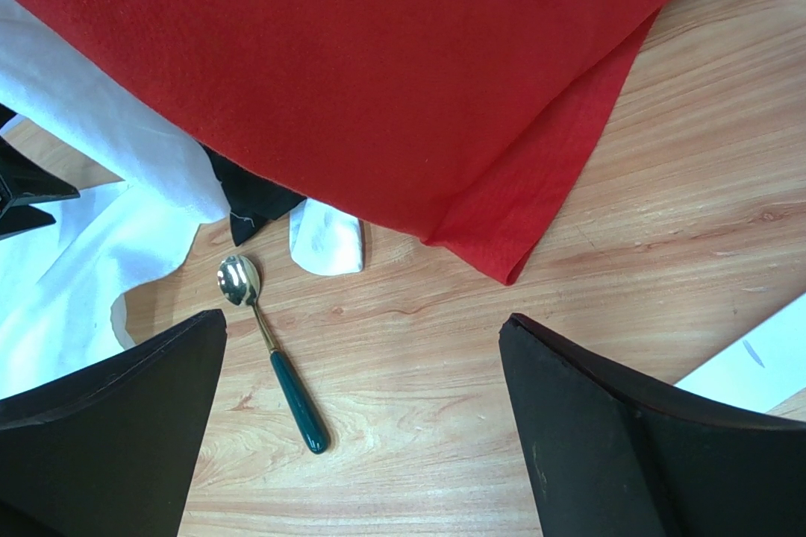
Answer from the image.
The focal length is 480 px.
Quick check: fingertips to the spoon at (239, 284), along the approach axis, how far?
Approximately 0.164 meters.
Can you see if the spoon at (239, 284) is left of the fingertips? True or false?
True.
